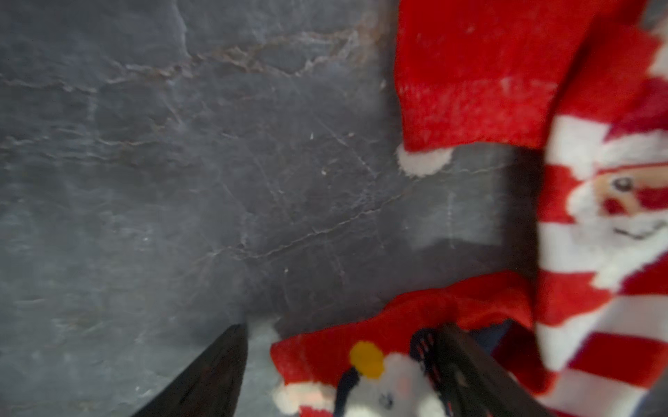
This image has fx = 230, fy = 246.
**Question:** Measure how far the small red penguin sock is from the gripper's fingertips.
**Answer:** 1.5cm

